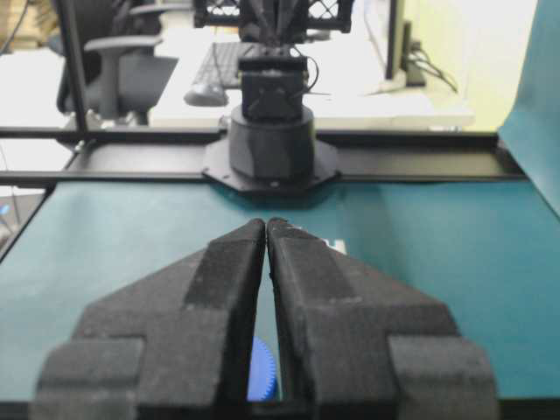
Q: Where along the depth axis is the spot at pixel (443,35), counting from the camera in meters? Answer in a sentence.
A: The camera sees the spot at pixel (443,35) at a depth of 2.34 m.
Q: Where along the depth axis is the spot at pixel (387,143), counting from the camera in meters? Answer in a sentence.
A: The camera sees the spot at pixel (387,143) at a depth of 0.96 m.
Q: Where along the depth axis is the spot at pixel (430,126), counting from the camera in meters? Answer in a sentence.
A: The camera sees the spot at pixel (430,126) at a depth of 1.12 m.
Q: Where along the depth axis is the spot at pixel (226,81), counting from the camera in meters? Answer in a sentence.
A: The camera sees the spot at pixel (226,81) at a depth of 1.25 m.
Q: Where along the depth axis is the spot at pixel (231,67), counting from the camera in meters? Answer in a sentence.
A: The camera sees the spot at pixel (231,67) at a depth of 1.33 m.
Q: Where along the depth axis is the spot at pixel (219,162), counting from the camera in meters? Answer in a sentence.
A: The camera sees the spot at pixel (219,162) at a depth of 0.84 m.
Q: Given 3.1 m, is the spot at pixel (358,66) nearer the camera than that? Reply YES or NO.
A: YES
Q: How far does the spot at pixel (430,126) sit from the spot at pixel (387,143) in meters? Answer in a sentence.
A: Measured in 3D, the distance from the spot at pixel (387,143) to the spot at pixel (430,126) is 0.20 m.
